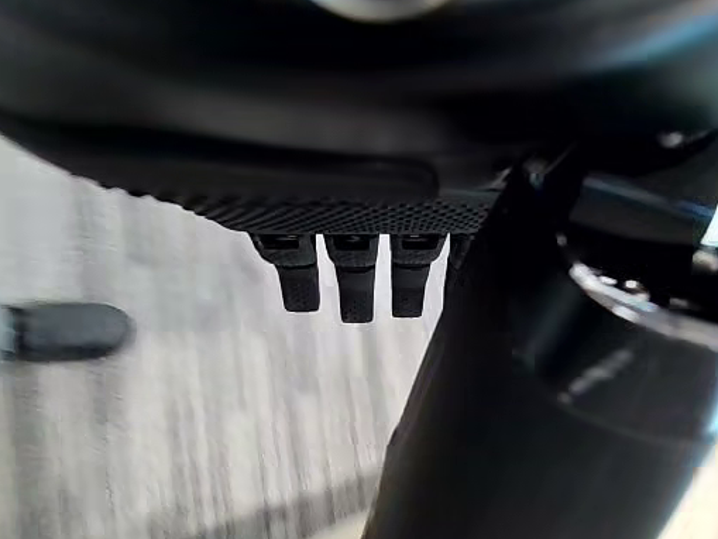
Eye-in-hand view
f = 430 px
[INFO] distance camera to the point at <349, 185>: 6.6 centimetres
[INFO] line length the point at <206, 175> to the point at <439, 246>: 7.4 centimetres
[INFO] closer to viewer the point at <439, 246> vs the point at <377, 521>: the point at <377, 521>
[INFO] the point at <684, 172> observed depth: 5.1 centimetres
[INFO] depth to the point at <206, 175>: 6.6 centimetres
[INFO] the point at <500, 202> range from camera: 6.1 centimetres
